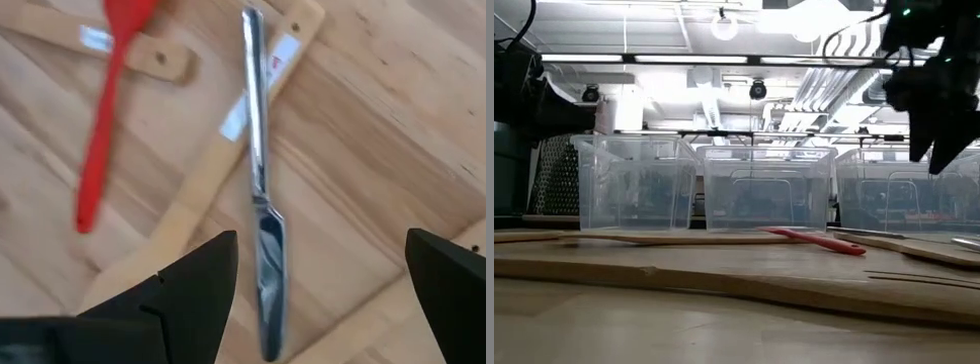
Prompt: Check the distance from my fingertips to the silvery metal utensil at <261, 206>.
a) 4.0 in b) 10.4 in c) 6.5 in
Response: a)

